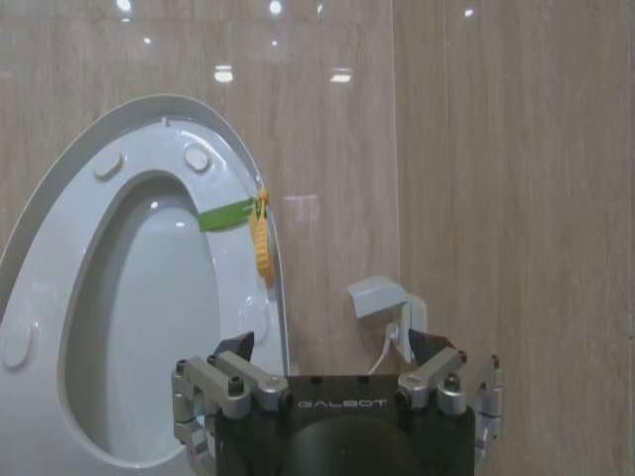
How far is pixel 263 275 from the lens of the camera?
1.322ft

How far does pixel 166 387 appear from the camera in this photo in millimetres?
459

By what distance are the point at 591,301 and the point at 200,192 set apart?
17.69 inches

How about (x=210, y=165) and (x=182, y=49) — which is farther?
(x=182, y=49)

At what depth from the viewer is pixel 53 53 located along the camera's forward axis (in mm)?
681

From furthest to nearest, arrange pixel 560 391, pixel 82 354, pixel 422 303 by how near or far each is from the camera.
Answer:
1. pixel 422 303
2. pixel 82 354
3. pixel 560 391

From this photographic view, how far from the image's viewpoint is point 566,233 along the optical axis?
314 millimetres

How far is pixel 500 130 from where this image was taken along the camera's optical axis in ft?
1.337

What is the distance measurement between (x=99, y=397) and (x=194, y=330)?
0.456ft

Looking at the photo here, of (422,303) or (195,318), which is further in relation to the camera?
(422,303)

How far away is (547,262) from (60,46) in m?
0.922

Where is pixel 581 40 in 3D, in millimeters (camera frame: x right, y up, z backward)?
(240, 141, -300)

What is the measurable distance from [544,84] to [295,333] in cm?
58.3

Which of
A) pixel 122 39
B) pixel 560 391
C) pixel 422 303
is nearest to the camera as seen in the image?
pixel 560 391

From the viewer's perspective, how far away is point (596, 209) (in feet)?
0.932

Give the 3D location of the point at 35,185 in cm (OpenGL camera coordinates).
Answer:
(-60.8, 9.0, -68.1)

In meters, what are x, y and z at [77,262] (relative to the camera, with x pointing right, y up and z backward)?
(-0.319, -0.019, -0.420)

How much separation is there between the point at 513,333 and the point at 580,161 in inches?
6.46

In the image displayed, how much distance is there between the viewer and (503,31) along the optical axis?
40.0 centimetres

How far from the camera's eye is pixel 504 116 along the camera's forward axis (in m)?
0.399

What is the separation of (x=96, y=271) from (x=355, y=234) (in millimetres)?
501

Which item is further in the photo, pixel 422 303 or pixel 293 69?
pixel 293 69

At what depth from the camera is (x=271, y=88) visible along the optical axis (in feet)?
2.395
